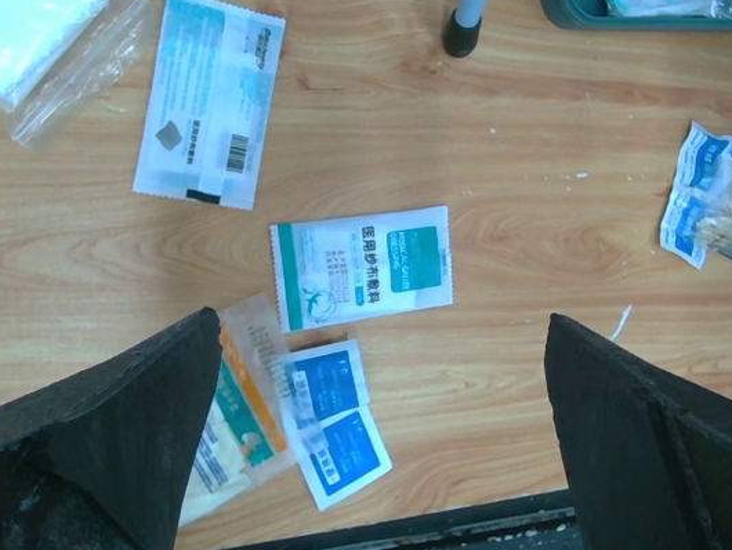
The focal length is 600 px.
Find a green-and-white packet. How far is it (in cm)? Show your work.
Position in the image: (363, 266)
Opposite edges: (276, 278), (449, 259)
Apparent span = sqrt((449 - 276)^2 + (278 - 259)^2) = 174 px
True span: about 10.2 cm
Distance from the camera = focal length * true span / apparent span = 600 * 10.2 / 174 = 35.2 cm
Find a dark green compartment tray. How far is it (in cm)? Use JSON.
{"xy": [571, 8], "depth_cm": 34.2}
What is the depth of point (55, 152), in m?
0.285
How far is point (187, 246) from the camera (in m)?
0.309
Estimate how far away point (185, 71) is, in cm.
29.9
